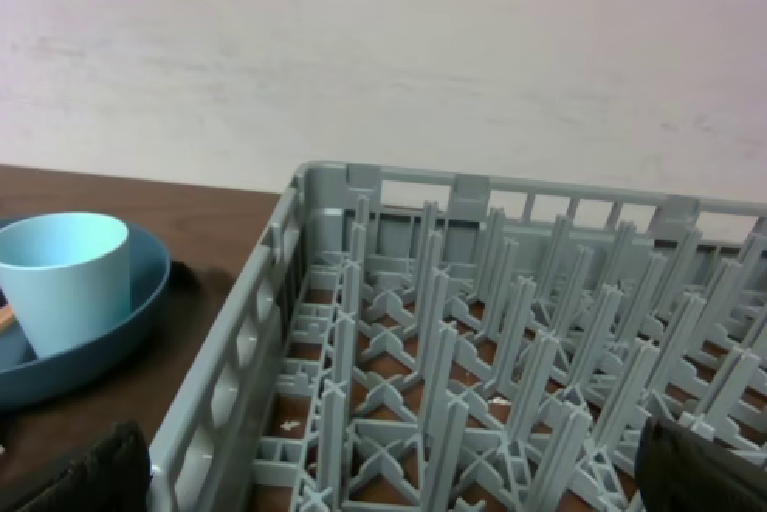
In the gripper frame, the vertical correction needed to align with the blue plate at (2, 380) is 0.09 m down.
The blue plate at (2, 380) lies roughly 0.26 m from the fingertips.
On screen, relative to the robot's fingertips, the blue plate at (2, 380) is higher.
